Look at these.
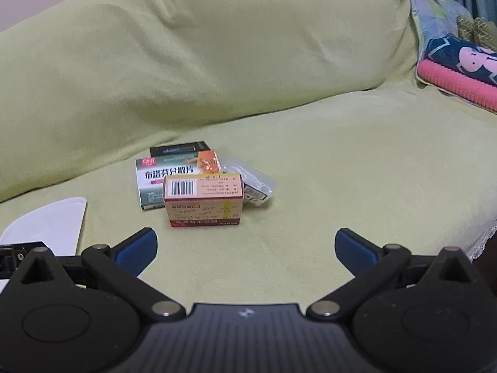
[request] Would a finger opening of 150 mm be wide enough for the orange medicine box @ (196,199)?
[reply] Yes
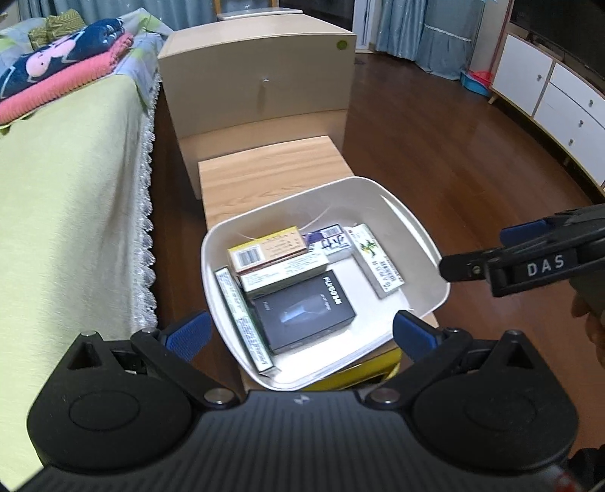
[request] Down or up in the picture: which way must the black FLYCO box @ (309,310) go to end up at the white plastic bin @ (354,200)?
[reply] Up
